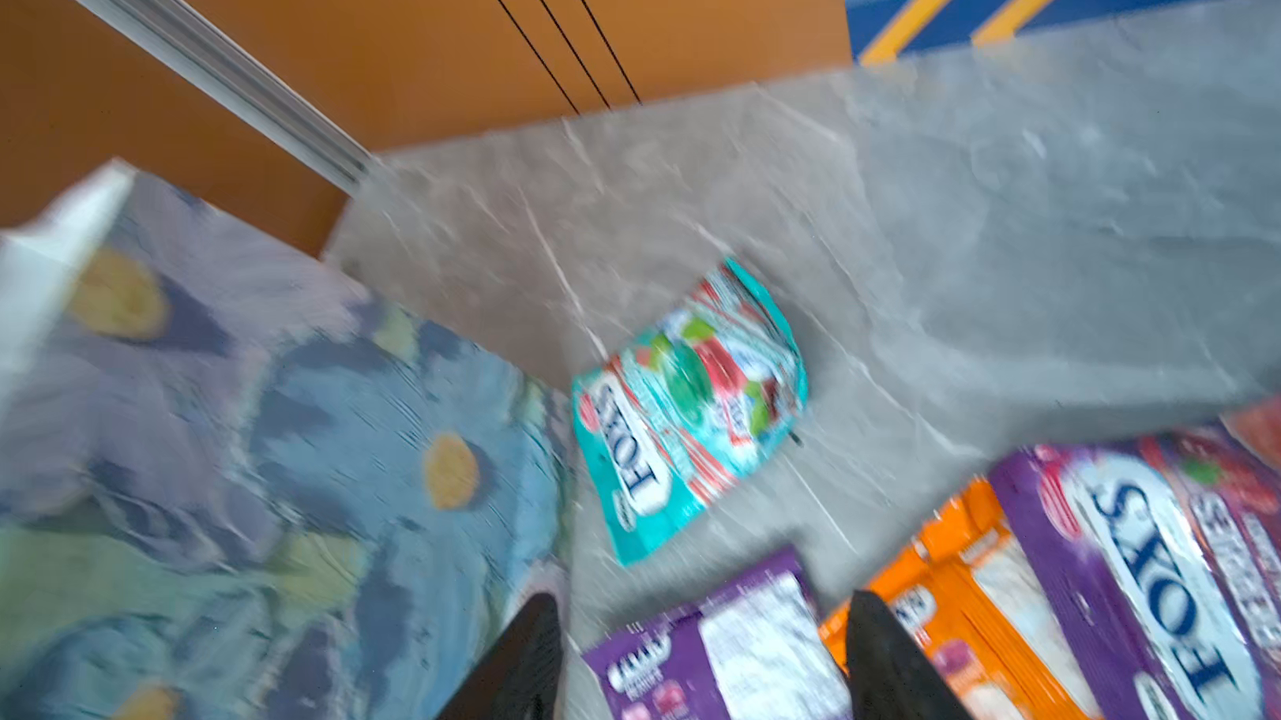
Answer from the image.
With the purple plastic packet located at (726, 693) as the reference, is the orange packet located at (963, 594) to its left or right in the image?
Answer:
right
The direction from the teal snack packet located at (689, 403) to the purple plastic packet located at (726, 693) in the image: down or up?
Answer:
down
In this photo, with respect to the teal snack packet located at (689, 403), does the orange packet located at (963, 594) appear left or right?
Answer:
right
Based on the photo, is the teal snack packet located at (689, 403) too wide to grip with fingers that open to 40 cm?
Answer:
no
